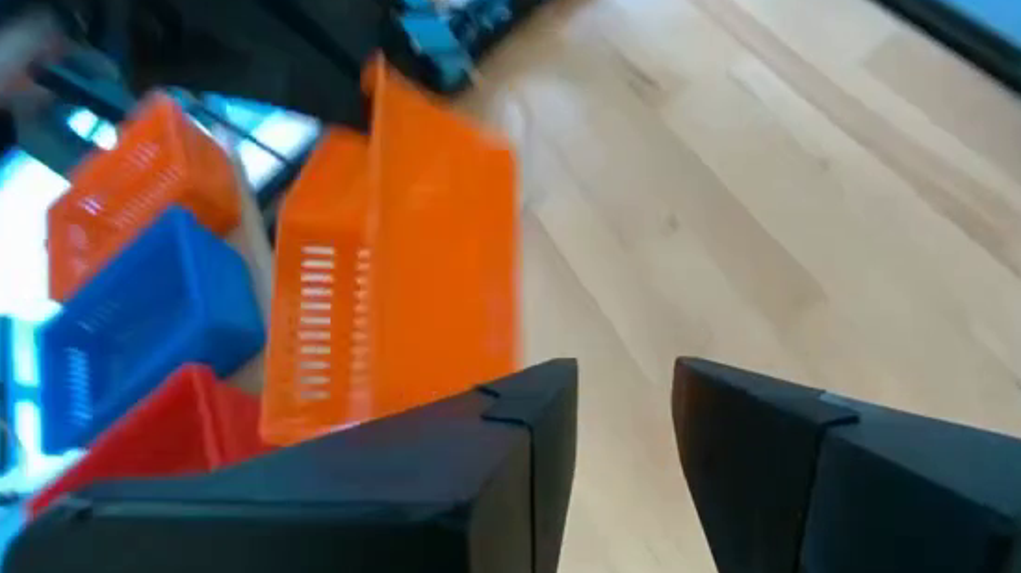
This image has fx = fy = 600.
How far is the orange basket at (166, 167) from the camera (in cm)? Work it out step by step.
Real size ≈ 16.1 cm
Edges: (49, 222), (222, 148)
Size in the image = √((222 - 49)² + (222 - 148)²) = 188 px
Depth = focal length × real size / size in the image = 600 × 16.1 / 188 = 51.4 cm
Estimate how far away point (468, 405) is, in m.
0.076
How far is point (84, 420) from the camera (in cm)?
41.9
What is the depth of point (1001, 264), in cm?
39.6
